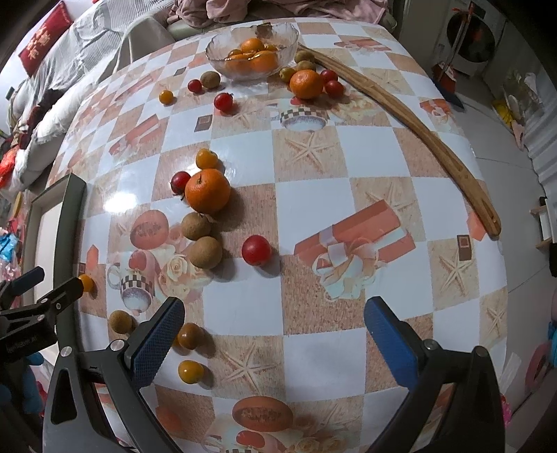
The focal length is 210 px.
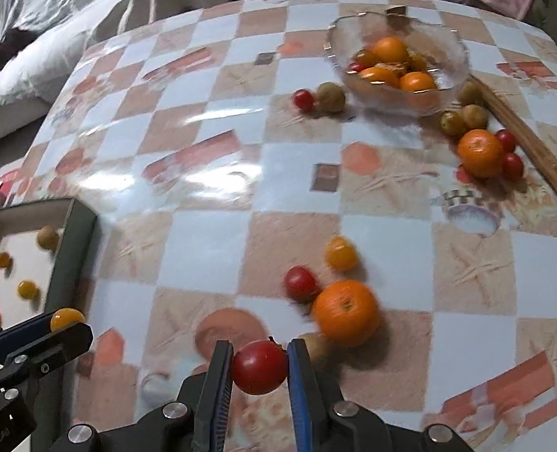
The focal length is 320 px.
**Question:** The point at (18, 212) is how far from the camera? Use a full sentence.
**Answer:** The range from the camera to the point at (18, 212) is 11.0 in.

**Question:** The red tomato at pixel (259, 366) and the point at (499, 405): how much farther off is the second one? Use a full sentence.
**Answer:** The additional distance from the camera to the point at (499, 405), beyond the red tomato at pixel (259, 366), is 1.4 in.

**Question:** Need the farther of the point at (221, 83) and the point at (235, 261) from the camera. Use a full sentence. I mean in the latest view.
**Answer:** Comparing the point at (221, 83) with the point at (235, 261), the object at greater depth is the point at (221, 83).

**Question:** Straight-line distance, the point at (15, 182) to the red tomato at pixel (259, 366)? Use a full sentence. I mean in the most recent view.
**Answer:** A string stretched from the point at (15, 182) to the red tomato at pixel (259, 366) would measure 18.6 in.

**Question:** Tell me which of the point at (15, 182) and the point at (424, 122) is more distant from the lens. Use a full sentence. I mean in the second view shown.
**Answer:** Of the point at (15, 182) and the point at (424, 122), the more remote from the camera is the point at (15, 182).

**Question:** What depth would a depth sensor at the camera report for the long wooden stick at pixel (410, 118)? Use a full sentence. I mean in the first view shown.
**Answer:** The camera depth at the long wooden stick at pixel (410, 118) is 6.7 in.

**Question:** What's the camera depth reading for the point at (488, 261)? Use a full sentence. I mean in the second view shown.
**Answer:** Measured from the camera, the point at (488, 261) is 7.2 in away.

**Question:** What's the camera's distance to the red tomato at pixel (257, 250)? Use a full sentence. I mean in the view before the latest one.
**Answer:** The red tomato at pixel (257, 250) appears at a camera distance of 6.0 in.

